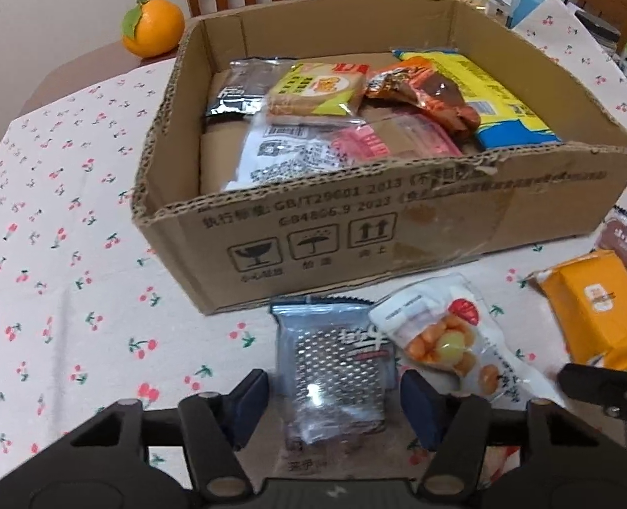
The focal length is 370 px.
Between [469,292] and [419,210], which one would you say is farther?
[469,292]

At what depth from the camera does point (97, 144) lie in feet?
0.926

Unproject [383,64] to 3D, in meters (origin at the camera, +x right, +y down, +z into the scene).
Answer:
(0.061, -0.177, 0.305)

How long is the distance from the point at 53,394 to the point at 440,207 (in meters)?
0.221

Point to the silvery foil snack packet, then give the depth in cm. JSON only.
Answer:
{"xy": [335, 374], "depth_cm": 13.9}

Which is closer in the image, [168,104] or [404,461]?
[404,461]

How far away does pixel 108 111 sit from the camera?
12.35 inches

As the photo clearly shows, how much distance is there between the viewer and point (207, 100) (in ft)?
0.894

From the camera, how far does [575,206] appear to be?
6.40 inches

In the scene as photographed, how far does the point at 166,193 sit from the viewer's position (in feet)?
0.492

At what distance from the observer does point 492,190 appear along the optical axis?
141mm

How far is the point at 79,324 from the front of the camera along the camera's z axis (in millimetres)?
183

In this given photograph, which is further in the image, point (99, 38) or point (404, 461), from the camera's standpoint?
point (99, 38)

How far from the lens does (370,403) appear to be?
0.435 ft

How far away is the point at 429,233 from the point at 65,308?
0.212 metres

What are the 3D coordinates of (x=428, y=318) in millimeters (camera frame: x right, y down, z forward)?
(51, 28, 157)

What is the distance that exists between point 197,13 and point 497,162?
3.693 ft

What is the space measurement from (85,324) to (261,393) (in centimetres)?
12.6
